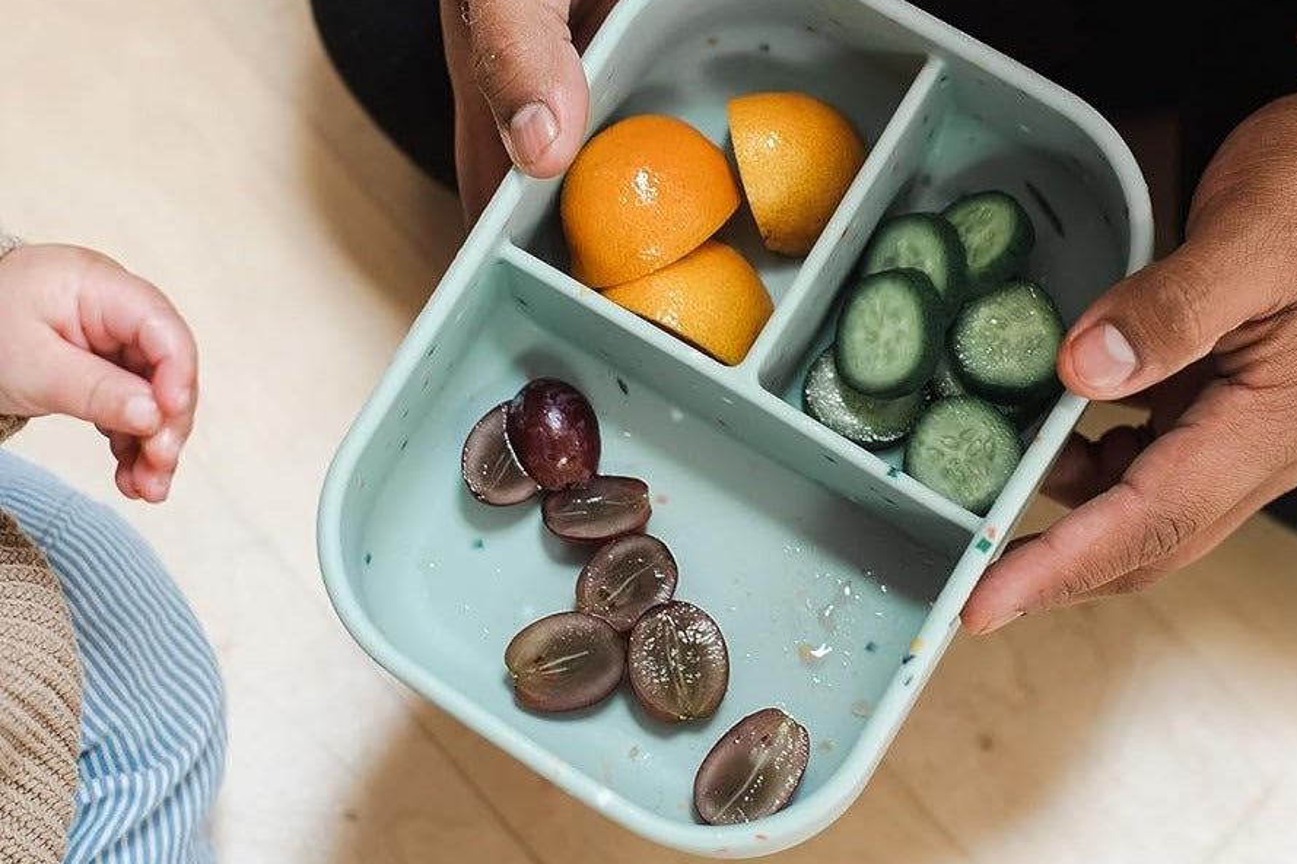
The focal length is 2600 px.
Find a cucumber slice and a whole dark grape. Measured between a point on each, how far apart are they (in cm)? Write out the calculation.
Cucumber slice: at (889, 333), depth ≈ 60.9 cm
Whole dark grape: at (553, 432), depth ≈ 61.6 cm
Offset across the image ≈ 8.2 cm
Depth offset = 61.6 − 60.9 = 0.7 cm
Total distance = √(offset across the image² + depth offset²) = √(8.2² + 0.7²) = 8.2 cm
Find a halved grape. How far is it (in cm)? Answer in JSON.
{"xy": [677, 663], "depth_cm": 60.9}
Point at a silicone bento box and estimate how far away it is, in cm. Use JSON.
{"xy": [705, 423], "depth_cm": 63.4}
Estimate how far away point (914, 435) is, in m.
0.616
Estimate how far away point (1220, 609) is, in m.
0.776
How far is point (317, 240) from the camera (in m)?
0.817
